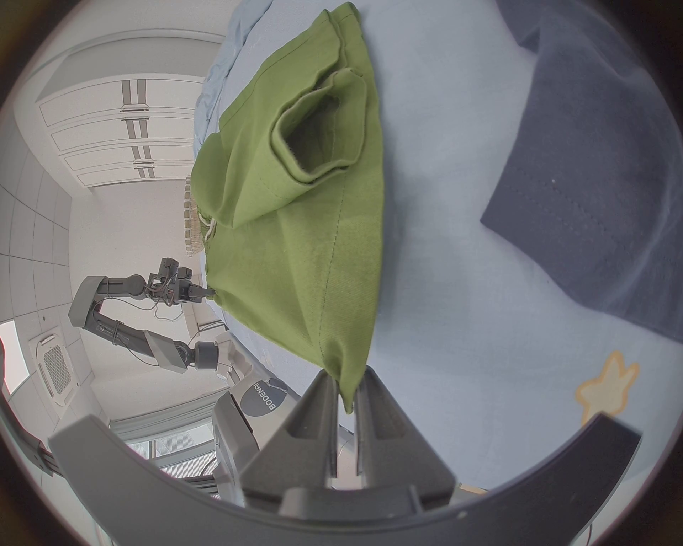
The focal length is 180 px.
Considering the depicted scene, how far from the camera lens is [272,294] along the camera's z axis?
0.466 ft

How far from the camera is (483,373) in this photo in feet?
0.210

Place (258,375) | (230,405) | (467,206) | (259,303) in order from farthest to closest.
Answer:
(258,375)
(230,405)
(259,303)
(467,206)

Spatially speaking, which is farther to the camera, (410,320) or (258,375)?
(258,375)

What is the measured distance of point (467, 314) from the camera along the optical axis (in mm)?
68

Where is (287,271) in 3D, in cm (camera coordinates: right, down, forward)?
(-3.9, -0.2, 13.2)

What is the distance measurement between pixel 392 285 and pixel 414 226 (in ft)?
0.104

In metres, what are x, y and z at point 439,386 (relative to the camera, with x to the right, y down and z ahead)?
(0.052, 0.059, 0.080)

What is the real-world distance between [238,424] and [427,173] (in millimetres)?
329

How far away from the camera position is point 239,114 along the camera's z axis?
0.161m

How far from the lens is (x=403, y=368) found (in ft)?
0.310

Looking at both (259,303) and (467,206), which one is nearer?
(467,206)

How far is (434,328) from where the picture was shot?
8.0 centimetres

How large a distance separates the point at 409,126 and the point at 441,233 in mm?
54

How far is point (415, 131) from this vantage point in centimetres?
7.0

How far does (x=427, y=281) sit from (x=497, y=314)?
3.3 cm

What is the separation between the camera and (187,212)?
402 mm

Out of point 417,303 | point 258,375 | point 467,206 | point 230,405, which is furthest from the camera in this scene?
point 258,375

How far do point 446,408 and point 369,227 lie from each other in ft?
0.342

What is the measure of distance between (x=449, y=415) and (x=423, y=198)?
0.114 metres

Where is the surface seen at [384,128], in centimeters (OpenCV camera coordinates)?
(2.3, -7.5, 7.9)

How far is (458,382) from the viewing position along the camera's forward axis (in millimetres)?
73

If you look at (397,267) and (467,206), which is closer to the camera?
(467,206)
